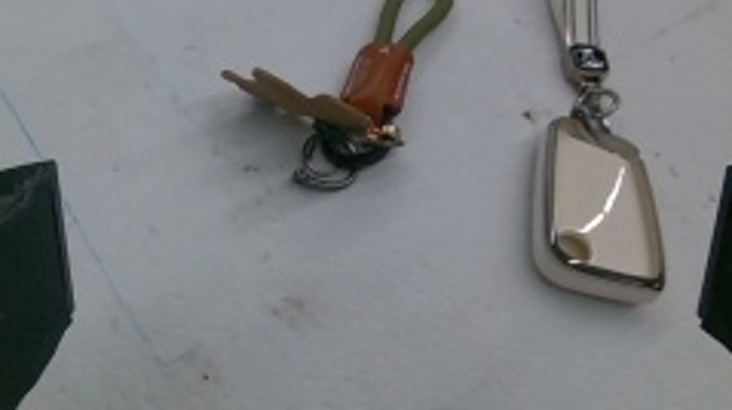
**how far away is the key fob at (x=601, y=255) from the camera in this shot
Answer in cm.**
around 21.1 centimetres

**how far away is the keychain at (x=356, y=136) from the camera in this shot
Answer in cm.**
around 23.7 centimetres

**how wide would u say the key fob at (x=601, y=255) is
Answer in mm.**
around 41 millimetres

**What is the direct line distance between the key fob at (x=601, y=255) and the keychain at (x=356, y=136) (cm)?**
around 9.0 centimetres

